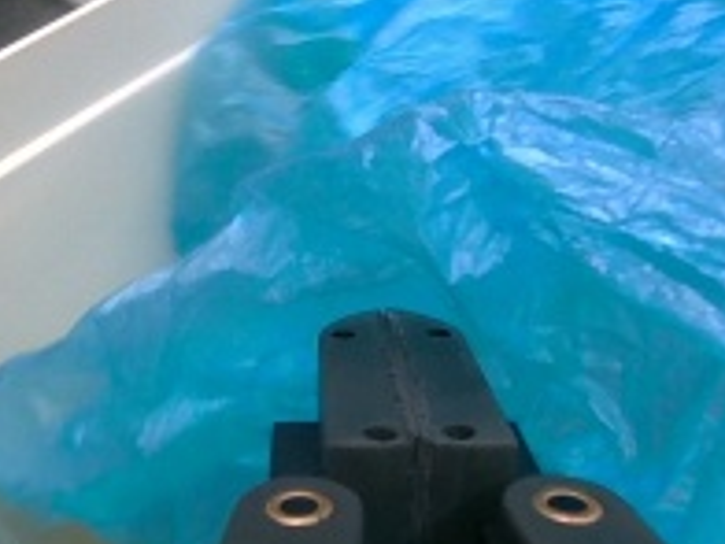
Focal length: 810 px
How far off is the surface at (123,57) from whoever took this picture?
17.8 cm
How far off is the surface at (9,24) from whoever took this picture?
172.7 cm
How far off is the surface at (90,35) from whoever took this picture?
16.8 cm
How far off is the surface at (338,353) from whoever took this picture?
10.4 cm
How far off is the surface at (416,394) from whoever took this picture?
9.1 cm
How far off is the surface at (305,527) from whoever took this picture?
6.8 cm
